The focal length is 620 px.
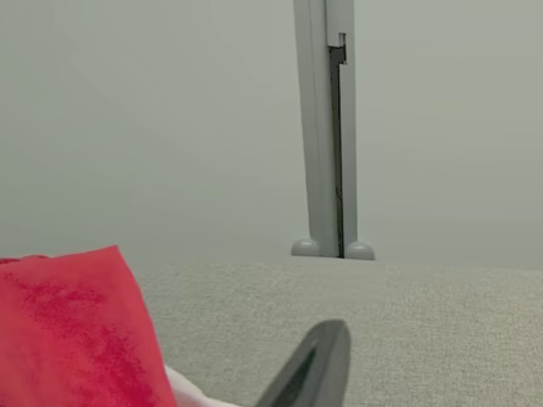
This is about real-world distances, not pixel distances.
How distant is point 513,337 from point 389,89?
472mm

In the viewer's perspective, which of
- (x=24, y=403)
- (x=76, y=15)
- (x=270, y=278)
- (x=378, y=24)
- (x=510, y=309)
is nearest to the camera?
(x=24, y=403)

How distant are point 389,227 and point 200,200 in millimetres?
251

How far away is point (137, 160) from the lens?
90.1 cm

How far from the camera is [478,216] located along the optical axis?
2.602 feet

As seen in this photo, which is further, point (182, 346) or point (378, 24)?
point (378, 24)

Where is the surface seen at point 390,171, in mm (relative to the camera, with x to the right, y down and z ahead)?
(149, -43, 809)

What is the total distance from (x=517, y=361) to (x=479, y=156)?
1.565 feet

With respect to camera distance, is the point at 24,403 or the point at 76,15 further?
the point at 76,15

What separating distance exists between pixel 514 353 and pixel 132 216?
2.218ft

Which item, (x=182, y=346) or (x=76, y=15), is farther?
(x=76, y=15)

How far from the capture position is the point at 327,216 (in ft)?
2.814

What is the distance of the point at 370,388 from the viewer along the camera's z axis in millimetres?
318

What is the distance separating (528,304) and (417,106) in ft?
1.352

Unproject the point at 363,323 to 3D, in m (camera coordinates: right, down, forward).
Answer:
(0.055, 0.074, 0.388)

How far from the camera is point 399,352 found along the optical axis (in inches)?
13.81

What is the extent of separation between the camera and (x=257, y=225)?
0.886 metres

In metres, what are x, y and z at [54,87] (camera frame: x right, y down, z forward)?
(-0.254, -0.138, 0.896)

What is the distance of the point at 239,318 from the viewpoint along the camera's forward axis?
402mm

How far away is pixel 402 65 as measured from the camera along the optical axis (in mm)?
760

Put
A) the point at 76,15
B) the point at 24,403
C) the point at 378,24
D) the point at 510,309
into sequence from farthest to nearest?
the point at 76,15 > the point at 378,24 > the point at 510,309 > the point at 24,403

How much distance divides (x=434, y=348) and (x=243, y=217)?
556 millimetres

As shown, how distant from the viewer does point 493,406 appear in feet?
0.960
